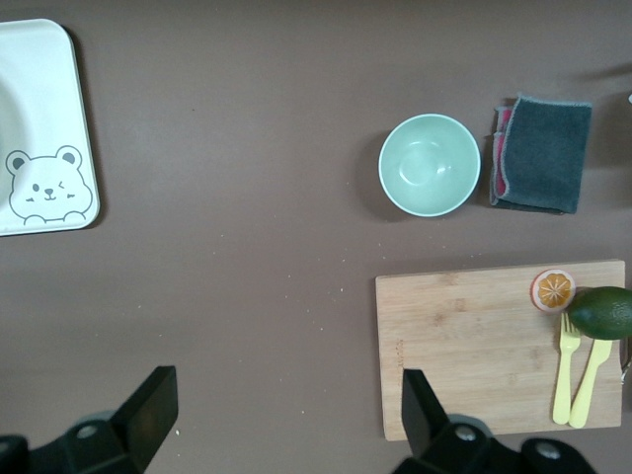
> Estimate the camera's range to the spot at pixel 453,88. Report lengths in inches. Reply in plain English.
From the viewpoint of this photo, the spot at pixel 453,88 is 19.4in away.
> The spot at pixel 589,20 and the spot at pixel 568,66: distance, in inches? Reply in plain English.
The Euclidean distance from the spot at pixel 589,20 to the spot at pixel 568,66 measures 2.3in.
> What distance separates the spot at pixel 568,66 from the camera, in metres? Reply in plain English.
The distance from the camera to the spot at pixel 568,66 is 0.486m.
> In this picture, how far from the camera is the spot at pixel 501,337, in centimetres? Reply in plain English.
In camera coordinates, the spot at pixel 501,337 has a depth of 51.8cm.
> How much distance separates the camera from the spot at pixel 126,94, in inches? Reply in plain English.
Looking through the camera, the spot at pixel 126,94 is about 19.7in away.
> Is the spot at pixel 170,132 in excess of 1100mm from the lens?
no
